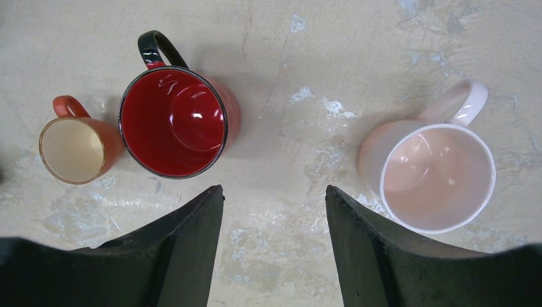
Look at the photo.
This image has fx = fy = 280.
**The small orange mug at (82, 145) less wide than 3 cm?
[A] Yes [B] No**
[B]

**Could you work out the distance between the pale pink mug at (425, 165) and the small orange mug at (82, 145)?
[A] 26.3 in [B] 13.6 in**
[B]

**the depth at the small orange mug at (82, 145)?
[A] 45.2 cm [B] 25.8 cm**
[B]

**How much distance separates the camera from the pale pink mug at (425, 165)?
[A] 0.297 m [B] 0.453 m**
[A]

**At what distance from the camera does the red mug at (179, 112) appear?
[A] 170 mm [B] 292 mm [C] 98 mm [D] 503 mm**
[B]

